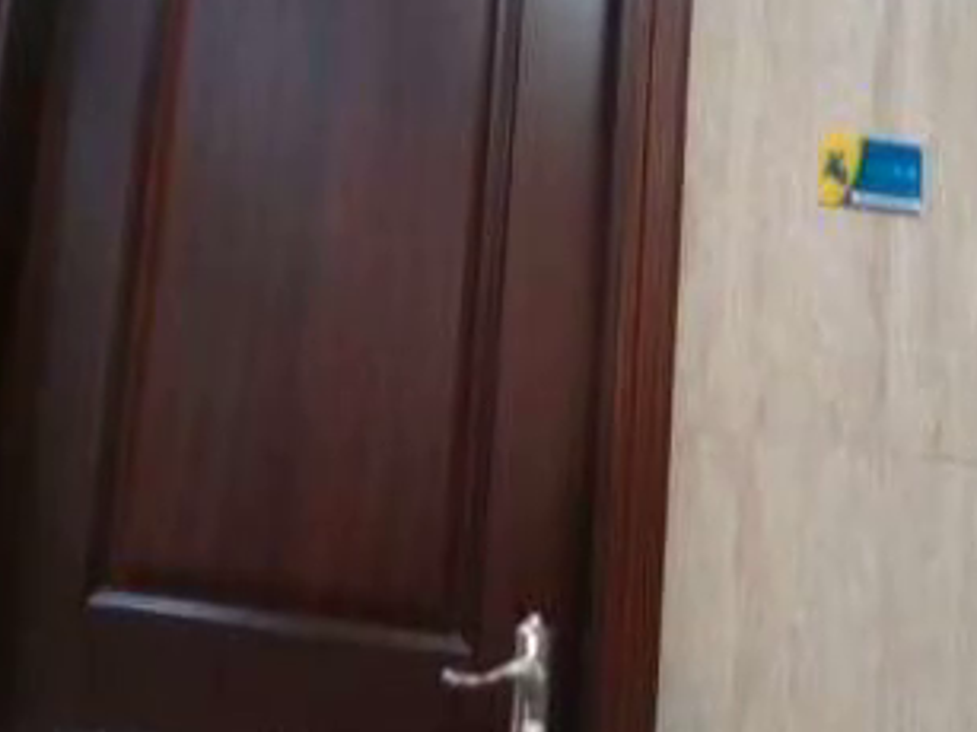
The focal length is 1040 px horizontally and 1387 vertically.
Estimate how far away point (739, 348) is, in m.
1.108
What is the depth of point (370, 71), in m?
1.212
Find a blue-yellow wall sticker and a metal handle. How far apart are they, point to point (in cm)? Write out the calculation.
Blue-yellow wall sticker: at (867, 170), depth: about 114.3 cm
Metal handle: at (529, 669), depth: about 113.1 cm
Offset in the image plane: about 55.6 cm
Depth offset = 114.3 - 113.1 = 1.2 cm
Straight-line distance = sqrt(offset in the image plane^2 + depth offset^2) = sqrt(55.6^2 + 1.2^2) = 55.6 cm
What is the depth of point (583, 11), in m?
1.231
